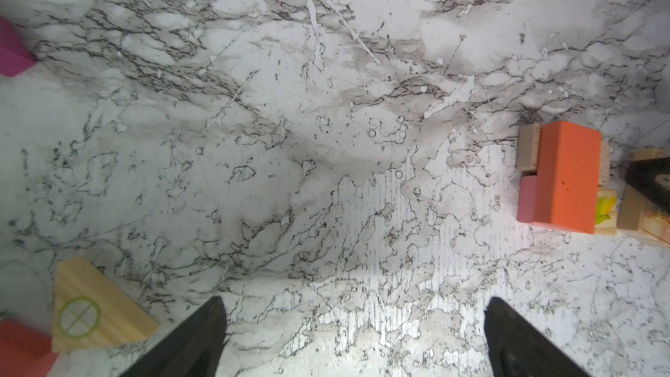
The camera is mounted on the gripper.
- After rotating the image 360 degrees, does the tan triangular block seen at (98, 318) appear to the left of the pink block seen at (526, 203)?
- yes
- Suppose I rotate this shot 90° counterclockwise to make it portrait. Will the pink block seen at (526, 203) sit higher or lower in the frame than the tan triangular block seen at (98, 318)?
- higher
